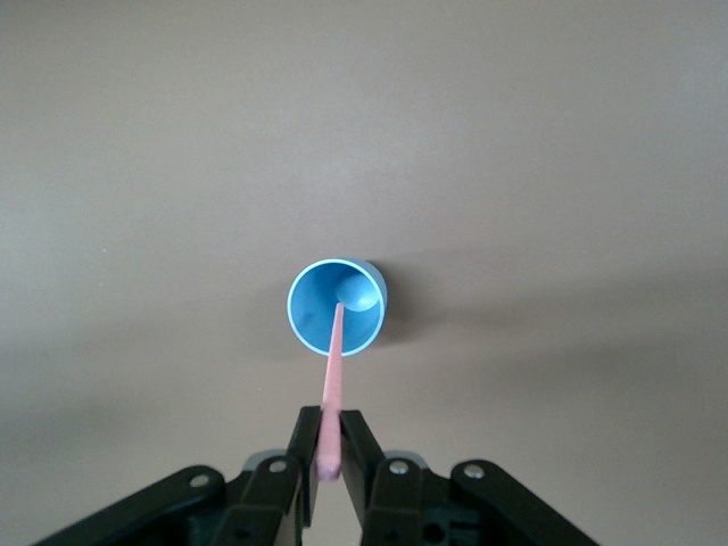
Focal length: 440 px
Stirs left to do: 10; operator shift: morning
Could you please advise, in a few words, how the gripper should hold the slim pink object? Gently but firmly, keeping it steady.
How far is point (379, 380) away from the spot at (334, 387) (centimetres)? 29.3 centimetres
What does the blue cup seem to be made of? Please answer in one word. Plastic
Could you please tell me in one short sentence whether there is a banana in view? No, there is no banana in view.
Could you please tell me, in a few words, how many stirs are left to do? 10 stirs
